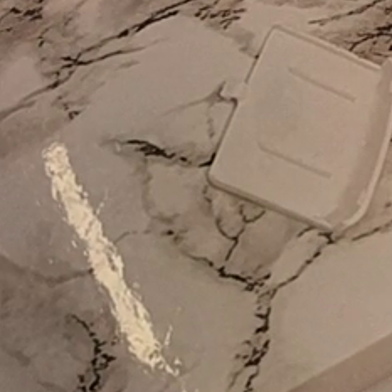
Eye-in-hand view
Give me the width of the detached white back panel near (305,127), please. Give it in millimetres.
37 millimetres.
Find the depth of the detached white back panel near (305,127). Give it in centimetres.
13.2 centimetres.
